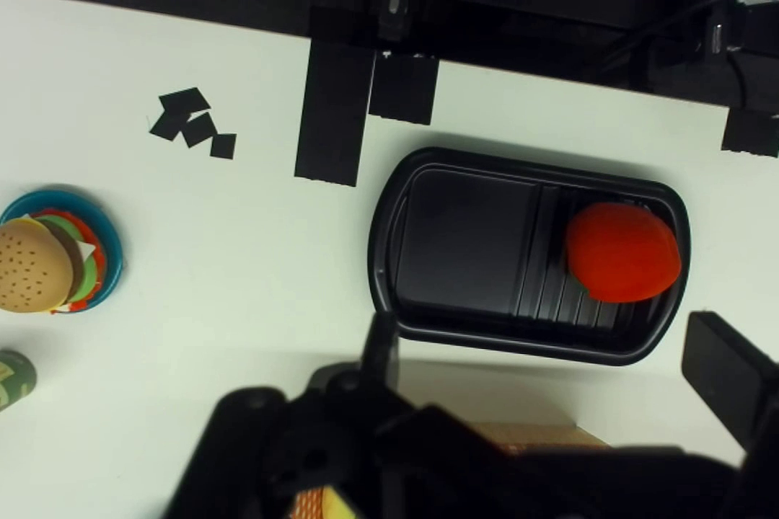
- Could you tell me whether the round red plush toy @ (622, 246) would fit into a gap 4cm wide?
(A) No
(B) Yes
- A
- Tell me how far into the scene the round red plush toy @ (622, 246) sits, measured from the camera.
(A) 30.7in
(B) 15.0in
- B
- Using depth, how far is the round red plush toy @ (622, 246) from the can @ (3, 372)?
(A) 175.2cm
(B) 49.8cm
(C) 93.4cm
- B
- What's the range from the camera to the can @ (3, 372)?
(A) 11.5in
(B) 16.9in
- B
